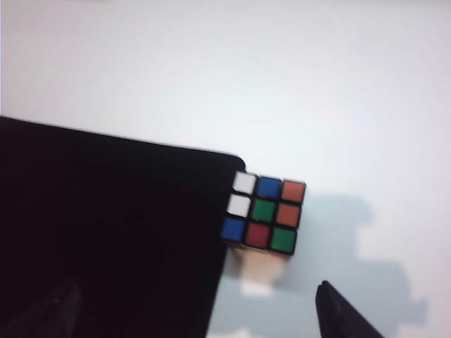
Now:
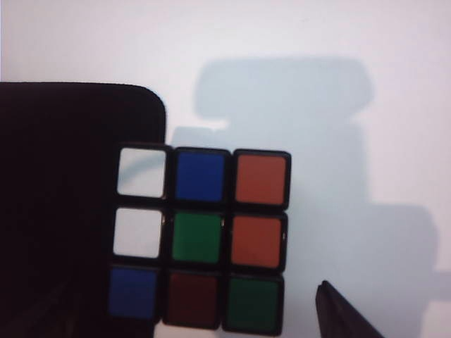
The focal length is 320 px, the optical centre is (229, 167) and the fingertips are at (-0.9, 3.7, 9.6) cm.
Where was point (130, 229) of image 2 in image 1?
[236, 203]
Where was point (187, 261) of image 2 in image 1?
[258, 219]
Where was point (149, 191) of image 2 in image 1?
[246, 190]
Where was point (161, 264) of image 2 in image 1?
[246, 219]
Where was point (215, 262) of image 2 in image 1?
[269, 221]
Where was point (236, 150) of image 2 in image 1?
[284, 180]
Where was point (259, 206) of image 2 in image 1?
[290, 202]
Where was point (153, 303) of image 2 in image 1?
[240, 235]
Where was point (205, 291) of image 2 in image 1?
[263, 232]
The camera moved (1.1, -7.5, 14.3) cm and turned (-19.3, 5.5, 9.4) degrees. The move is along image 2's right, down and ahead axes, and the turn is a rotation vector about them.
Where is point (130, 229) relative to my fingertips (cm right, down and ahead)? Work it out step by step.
Same point in image 1: (236, 203)
Lens distortion: small
Without the rotation = (236, 203) rotated by (19.3, -5.5, -9.4) degrees = (202, 95)
Disparity in y = 95 − 229 = -134 px
Pixels from centre = 95 − 167 = -72 px
Depth = (focal length × move down − pixels from centre × move ahead) / disparity = (320 × (-7.5) − (-72) × 14.3) / (-134) = (-2400 − (-1029.6)) / (-134) = -1370.4 / (-134) = 10.2 cm
Right of the camera = (x − centre x) × depth / focal length = (130 − 229) × 10.2 / 320 = -3.2 cm
Down from the camera = (y − centre y) × depth / focal length = (229 − 167) × 10.2 / 320 = 2.0 cm
From the fingertips = (right, down, depth) − fingertips = (-3.2, 2.0, 10.2) − (-0.9, 3.7, 9.6) = (-2.3, -1.7, 0.6) cm
Would closing now pinch that exact spot? maybe
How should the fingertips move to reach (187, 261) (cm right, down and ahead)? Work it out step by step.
Same point in image 1: (258, 219)
Lens distortion: small
Without the rotation = (258, 219) rotated by (19.3, -5.5, -9.4) degrees = (226, 108)
Disparity in y = 108 − 261 = -153 px
Pixels from centre = 108 − 167 = -59 px
Depth = (focal length × move down − pixels from centre × move ahead) / disparity = (320 × (-7.5) − (-59) × 14.3) / (-153) = (-2400 − (-843.7)) / (-153) = -1556.3 / (-153) = 10.2 cm
Right of the camera = (x − centre x) × depth / focal length = (187 − 229) × 10.2 / 320 = -1.3 cm
Down from the camera = (y − centre y) × depth / focal length = (261 − 167) × 10.2 / 320 = 3.0 cm
From the fingertips = (right, down, depth) − fingertips = (-1.3, 3.0, 10.2) − (-0.9, 3.7, 9.6) = (-0.4, -0.7, 0.6) cm
Would closing now pinch that exact spot? maybe
